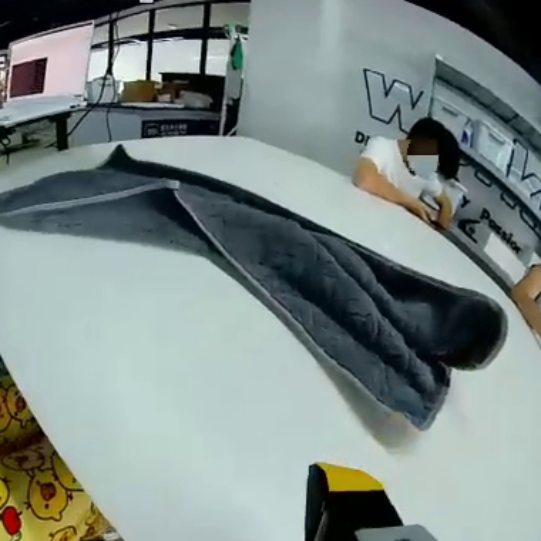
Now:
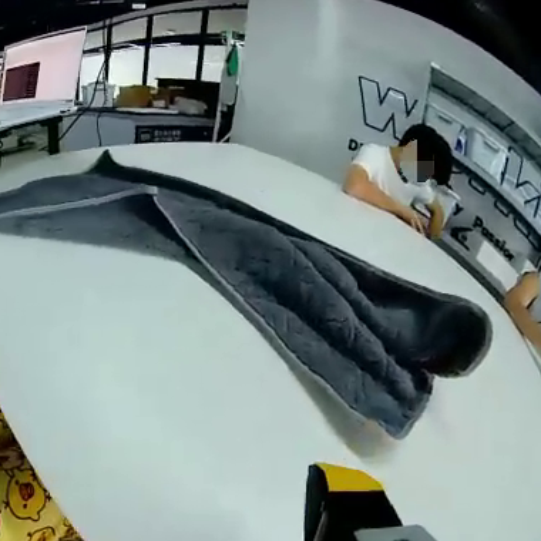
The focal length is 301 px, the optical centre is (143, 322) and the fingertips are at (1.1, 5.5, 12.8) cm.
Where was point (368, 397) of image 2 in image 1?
[391, 389]
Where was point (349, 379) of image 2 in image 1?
[374, 372]
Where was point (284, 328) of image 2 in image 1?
[310, 322]
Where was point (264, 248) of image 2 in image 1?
[287, 243]
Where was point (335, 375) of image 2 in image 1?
[361, 368]
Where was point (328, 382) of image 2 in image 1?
[355, 375]
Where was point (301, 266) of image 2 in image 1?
[324, 261]
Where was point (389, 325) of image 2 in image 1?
[408, 319]
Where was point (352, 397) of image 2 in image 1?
[378, 390]
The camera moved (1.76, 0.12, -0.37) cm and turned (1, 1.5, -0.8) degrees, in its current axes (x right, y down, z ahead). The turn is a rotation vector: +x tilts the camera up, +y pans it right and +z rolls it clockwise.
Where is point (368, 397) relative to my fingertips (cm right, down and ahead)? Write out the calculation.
In image 1: (391, 389)
Lens distortion: too large to triangulate
Depth by eye ≈ 19.1 cm
Right of the camera ≈ 18.5 cm
Down from the camera ≈ 6.2 cm
From the fingertips = (right, down, depth) − fingertips = (18.5, 6.2, 19.1) − (1.1, 5.5, 12.8) = (17.4, 0.7, 6.3) cm
Between the fingers? no
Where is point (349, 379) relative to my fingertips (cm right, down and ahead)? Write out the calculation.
In image 1: (374, 372)
Lens distortion: too large to triangulate
Depth by eye ≈ 20.4 cm
Right of the camera ≈ 17.1 cm
Down from the camera ≈ 4.7 cm
From the fingertips = (right, down, depth) − fingertips = (17.1, 4.7, 20.4) − (1.1, 5.5, 12.8) = (16.0, -0.8, 7.6) cm
Between the fingers? no
